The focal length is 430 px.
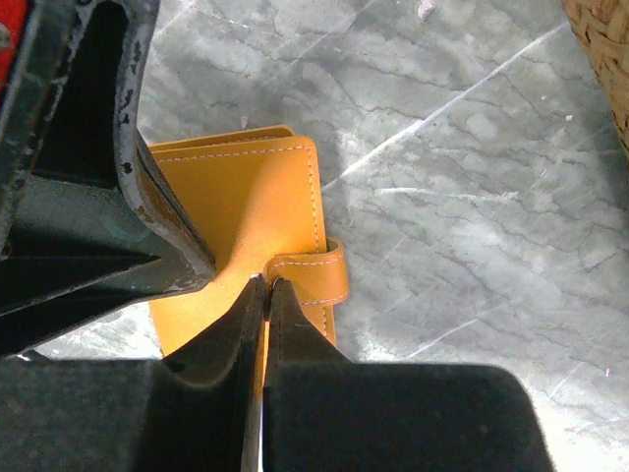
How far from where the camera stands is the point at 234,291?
0.526 ft

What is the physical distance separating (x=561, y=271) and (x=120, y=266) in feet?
0.481

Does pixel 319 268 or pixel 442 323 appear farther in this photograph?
pixel 442 323

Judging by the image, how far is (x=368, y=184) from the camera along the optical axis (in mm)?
155

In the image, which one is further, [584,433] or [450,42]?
[584,433]

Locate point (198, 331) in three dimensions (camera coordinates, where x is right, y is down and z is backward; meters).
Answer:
(-0.048, 0.039, -0.172)

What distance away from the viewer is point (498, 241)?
15.6 cm

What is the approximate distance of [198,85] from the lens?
0.151 metres

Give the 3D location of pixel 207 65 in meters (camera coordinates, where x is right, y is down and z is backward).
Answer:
(-0.038, -0.060, -0.148)

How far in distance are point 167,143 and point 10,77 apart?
126 millimetres

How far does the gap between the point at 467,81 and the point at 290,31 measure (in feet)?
0.195

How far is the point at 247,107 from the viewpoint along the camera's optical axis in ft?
0.496

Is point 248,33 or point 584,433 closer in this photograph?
point 248,33

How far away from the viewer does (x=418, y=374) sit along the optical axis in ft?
0.109

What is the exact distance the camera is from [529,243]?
15.5 centimetres

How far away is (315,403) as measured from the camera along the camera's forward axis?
3.1cm

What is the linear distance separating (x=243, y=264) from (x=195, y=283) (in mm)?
19

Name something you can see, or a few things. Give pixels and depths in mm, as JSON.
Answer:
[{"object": "looped strap", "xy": [316, 280], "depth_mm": 151}]
